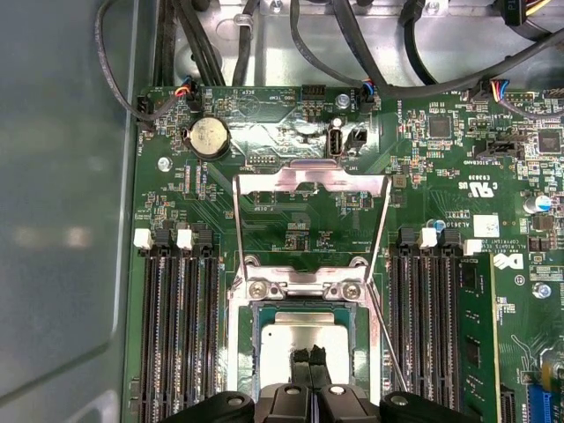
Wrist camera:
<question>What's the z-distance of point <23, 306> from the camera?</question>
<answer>0.112 m</answer>
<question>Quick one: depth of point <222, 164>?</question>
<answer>0.185 m</answer>
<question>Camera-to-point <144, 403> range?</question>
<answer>0.171 m</answer>
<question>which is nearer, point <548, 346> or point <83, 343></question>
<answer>point <83, 343></answer>
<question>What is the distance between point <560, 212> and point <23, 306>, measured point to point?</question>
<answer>0.241 m</answer>
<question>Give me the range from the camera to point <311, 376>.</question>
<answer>0.127 m</answer>
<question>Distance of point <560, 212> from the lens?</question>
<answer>0.179 m</answer>
